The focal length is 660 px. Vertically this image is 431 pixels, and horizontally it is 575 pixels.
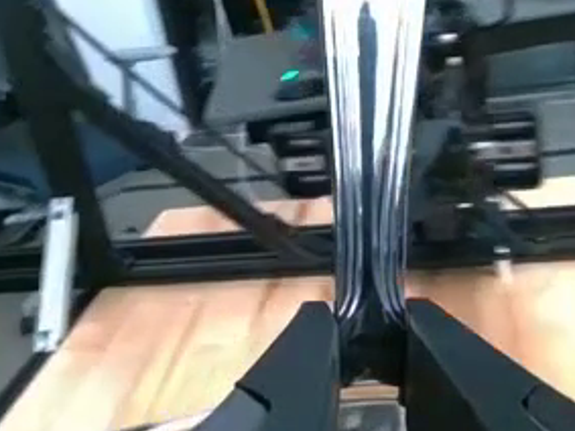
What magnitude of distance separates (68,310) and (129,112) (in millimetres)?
208

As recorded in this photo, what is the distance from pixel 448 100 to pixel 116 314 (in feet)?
1.30

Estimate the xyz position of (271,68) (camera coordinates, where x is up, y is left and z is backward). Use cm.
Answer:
(28.2, 3.0, -125.4)

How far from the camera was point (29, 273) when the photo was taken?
754 millimetres

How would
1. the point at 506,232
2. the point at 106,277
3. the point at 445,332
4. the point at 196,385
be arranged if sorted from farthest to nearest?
the point at 106,277, the point at 506,232, the point at 196,385, the point at 445,332

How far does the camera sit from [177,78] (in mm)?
3817

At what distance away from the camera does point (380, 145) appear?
9.7cm

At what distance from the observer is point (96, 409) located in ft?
1.77

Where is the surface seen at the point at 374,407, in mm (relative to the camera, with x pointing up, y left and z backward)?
(-136, -63, -466)

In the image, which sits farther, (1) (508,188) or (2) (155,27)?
(2) (155,27)

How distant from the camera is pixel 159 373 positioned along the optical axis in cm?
56.8

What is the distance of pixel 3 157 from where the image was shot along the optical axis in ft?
7.63

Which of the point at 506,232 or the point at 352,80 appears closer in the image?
the point at 352,80

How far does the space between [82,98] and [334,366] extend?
59.4cm

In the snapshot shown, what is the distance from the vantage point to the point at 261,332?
0.59 meters

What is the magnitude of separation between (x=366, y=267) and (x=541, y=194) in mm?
684

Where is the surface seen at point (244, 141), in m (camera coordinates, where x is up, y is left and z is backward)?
(0.117, 0.066, -1.038)

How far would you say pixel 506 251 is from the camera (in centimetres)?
60.8

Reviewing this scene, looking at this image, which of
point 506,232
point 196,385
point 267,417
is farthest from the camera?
point 506,232

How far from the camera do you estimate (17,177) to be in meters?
2.29

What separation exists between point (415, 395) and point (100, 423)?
48.3 cm

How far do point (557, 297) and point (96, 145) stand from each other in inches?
25.45

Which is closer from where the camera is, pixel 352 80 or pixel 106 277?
pixel 352 80
